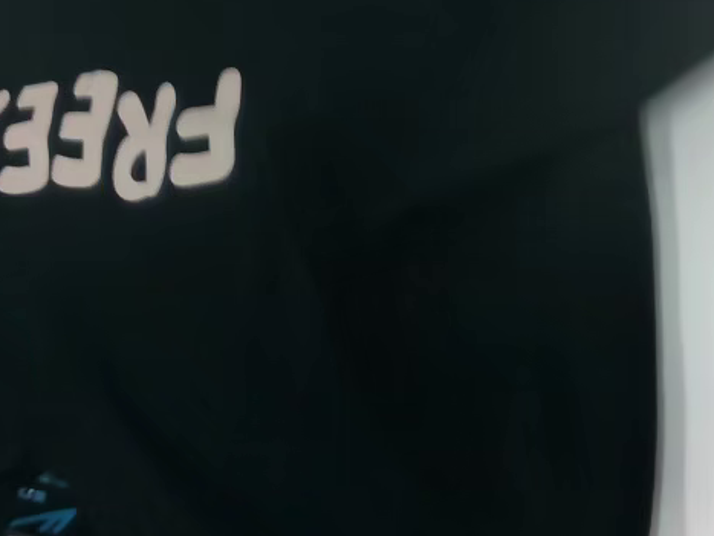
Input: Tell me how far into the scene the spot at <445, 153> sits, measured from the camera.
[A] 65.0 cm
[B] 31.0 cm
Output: [B]
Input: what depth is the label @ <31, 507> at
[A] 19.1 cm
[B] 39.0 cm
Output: [B]
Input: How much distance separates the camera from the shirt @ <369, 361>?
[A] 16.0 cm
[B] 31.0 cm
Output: [B]
